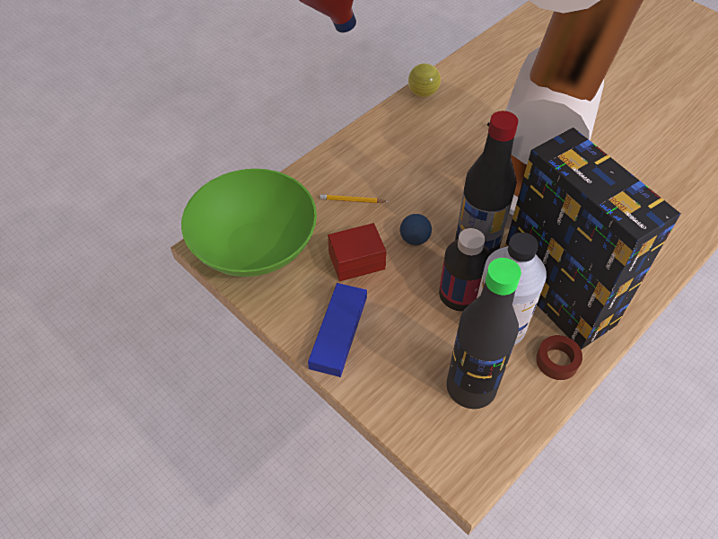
From where the picture was taken, the bowl located at 249,222 is about 96 centimeters away.
From the lens, the block located at 356,251 is about 88 centimeters away.
The estimated depth of pixel 252,232 from the camera is 95 centimeters.
The ball located at 415,229 has a depth from the camera of 91 centimeters.
Comparing pixel 282,155 with pixel 170,465, the nearer to the camera is pixel 170,465.
